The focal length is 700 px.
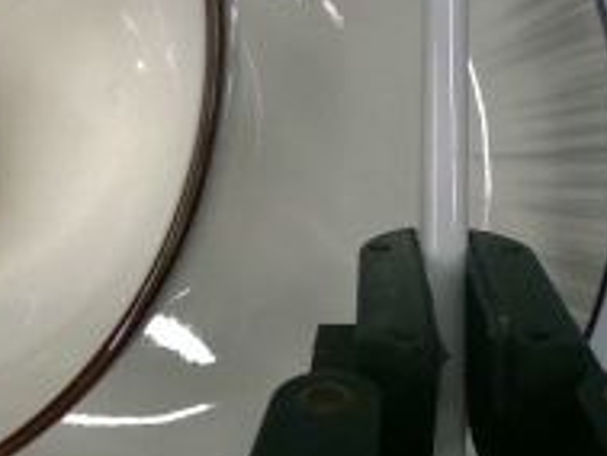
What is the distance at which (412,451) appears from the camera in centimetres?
7.4

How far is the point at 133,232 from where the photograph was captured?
0.135m

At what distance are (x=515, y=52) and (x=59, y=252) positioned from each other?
0.095m

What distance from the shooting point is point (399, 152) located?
14.7cm

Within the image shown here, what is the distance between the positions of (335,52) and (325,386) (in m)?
0.092

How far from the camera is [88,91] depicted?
0.444 ft

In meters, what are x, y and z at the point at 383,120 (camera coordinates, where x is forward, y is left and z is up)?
(0.146, -0.017, 0.023)

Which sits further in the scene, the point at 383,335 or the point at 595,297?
the point at 595,297

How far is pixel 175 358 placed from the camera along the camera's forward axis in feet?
0.497

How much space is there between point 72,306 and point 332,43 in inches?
2.88

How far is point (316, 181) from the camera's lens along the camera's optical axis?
15.0cm

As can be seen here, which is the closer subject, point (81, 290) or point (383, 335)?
point (383, 335)

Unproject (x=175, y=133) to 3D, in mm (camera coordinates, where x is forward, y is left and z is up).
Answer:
(133, 23, 17)

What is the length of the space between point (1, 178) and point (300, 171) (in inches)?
2.24

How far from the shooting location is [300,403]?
2.68 inches

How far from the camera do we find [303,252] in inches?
5.93

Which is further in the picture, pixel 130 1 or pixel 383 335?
pixel 130 1

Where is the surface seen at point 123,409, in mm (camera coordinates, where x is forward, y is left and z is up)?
(151, 37, -38)

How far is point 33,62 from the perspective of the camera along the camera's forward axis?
136 mm

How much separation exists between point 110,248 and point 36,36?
0.136 feet
